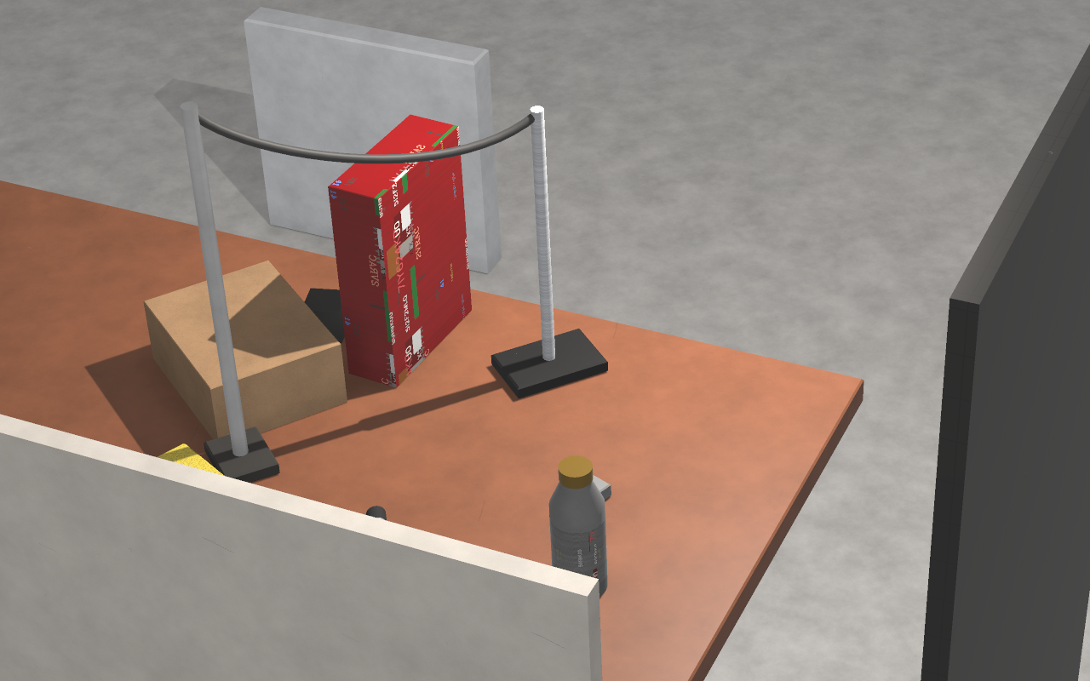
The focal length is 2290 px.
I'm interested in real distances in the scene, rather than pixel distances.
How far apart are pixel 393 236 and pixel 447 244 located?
0.12m

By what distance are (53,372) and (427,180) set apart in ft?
1.47

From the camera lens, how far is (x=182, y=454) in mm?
2183

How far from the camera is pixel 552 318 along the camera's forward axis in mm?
2287

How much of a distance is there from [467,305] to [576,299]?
1501mm

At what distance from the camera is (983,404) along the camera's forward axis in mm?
1576

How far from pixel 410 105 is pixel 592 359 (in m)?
1.60

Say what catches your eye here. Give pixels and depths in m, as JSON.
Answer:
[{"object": "bottle", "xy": [578, 522], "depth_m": 1.985}]

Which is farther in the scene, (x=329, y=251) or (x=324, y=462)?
(x=329, y=251)

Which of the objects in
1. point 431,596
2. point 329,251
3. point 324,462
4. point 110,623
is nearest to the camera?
point 431,596

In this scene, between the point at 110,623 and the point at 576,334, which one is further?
the point at 576,334

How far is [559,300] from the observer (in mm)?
3899

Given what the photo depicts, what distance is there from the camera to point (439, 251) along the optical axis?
2320 mm

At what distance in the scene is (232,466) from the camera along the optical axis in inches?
86.45

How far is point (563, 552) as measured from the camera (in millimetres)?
2010

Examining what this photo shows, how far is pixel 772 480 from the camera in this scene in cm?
216.9

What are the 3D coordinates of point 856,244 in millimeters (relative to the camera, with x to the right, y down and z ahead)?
(544, -168, 4001)

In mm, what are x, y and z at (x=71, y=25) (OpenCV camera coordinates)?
(-993, -660, 4796)
